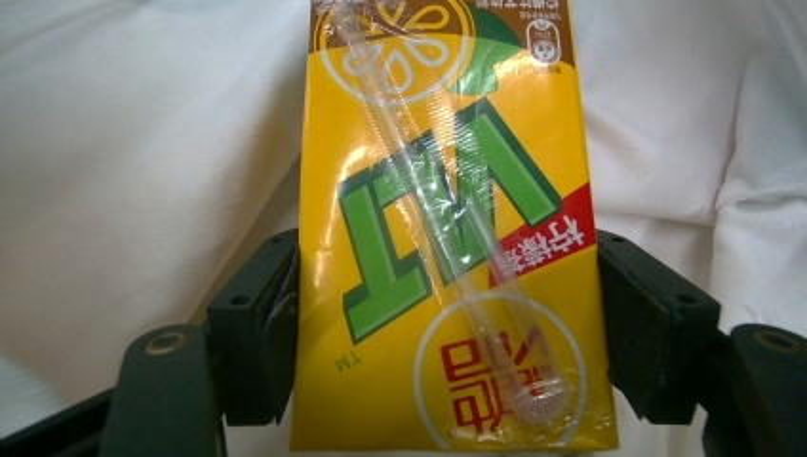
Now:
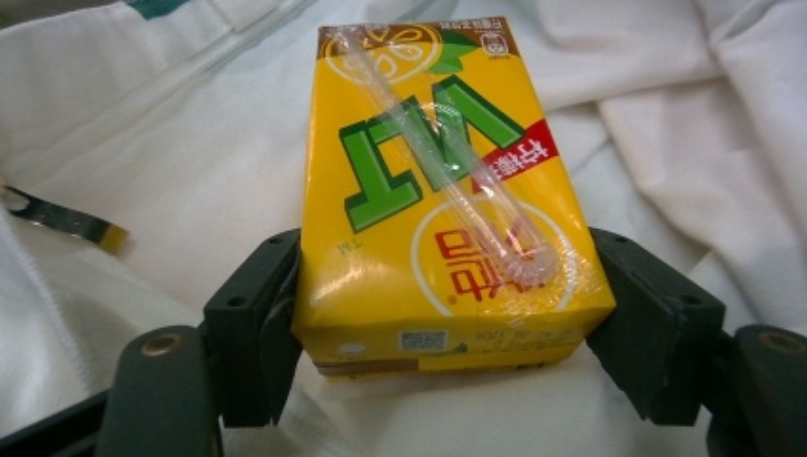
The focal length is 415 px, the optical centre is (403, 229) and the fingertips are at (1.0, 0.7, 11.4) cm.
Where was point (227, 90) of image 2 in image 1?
[155, 34]
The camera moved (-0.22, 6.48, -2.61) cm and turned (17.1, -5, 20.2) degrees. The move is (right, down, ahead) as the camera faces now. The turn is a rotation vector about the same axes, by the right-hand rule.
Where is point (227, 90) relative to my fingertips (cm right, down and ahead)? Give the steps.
Match in image 1: (155, 34)
Lens distortion: small
Without the rotation = (155, 34) rotated by (-17.1, 5, -20.2) degrees = (188, 252)
Disparity in y = 252 - 90 = 162 px
Pixels from centre = 252 - 229 = 23 px
Depth = (focal length * move down - pixels from centre * move ahead) / disparity = (415 * 6.48 - 23 * (-2.61)) / 162 = (2689.2 - (-60.03)) / 162 = 2749.23 / 162 = 17.0 cm
Right of the camera = (x - centre x) * depth / focal length = (227 - 403) * 17.0 / 415 = -7.2 cm
Down from the camera = (y - centre y) * depth / focal length = (90 - 229) * 17.0 / 415 = -5.7 cm
From the fingertips = (right, down, depth) - fingertips = (-7.2, -5.7, 17.0) - (1.0, 0.7, 11.4) = (-8.2, -6.4, 5.6) cm
If I closed now, would that point be between the fingertips? no
